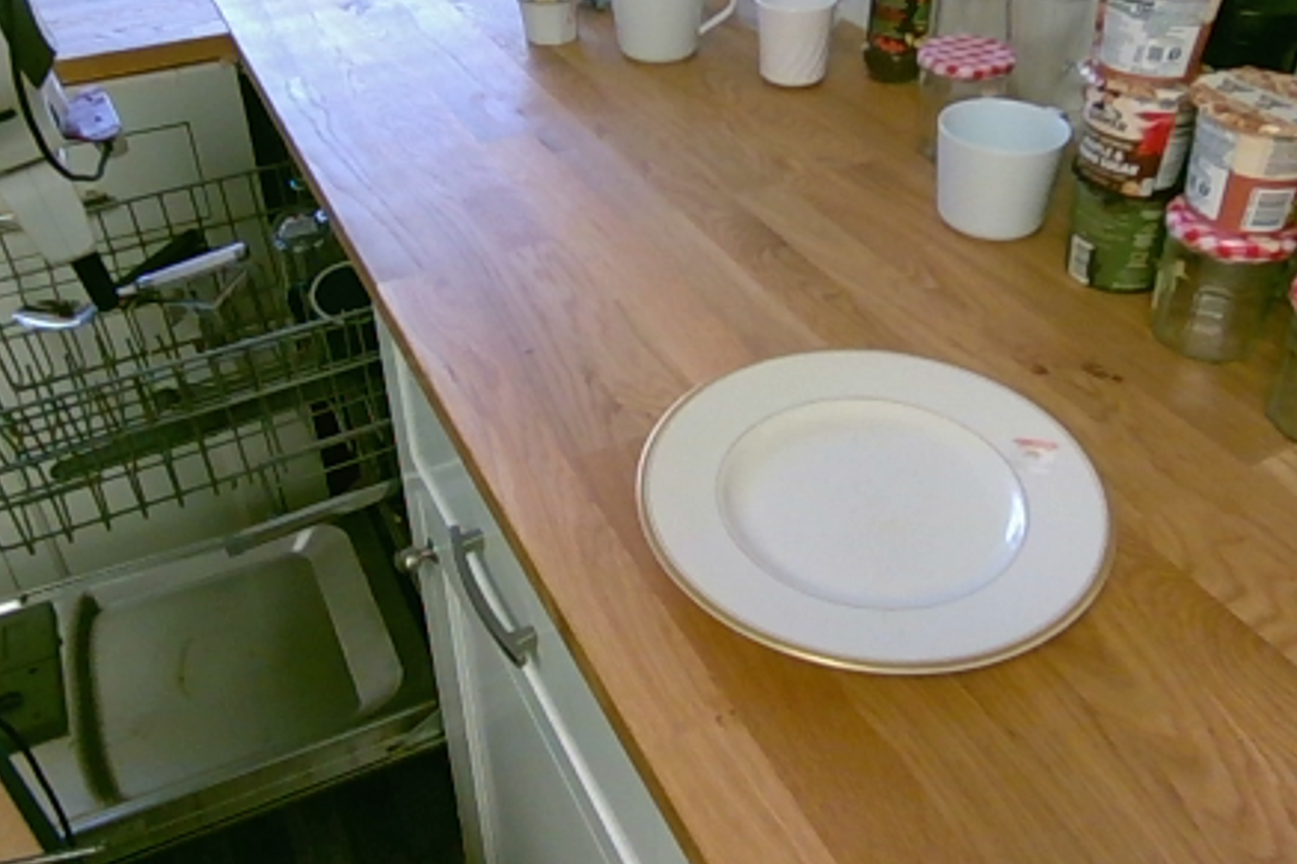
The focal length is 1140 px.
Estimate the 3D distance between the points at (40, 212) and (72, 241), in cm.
3.2
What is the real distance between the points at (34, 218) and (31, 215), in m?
0.003
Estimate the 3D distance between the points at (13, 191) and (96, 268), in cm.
14.8
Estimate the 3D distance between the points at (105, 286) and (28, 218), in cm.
15.3
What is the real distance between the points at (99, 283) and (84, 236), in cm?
12.8
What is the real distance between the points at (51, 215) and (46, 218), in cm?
0.4
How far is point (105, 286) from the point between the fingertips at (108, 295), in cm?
1.8
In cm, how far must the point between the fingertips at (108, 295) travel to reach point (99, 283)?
2.3
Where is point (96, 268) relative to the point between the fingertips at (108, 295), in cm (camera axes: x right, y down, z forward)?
0.6, -2.2, -3.1
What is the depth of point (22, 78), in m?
0.76
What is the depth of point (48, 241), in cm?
84.5
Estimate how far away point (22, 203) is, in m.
0.83
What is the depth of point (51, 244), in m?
0.85
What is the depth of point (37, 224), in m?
0.84
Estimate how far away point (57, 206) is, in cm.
83.9
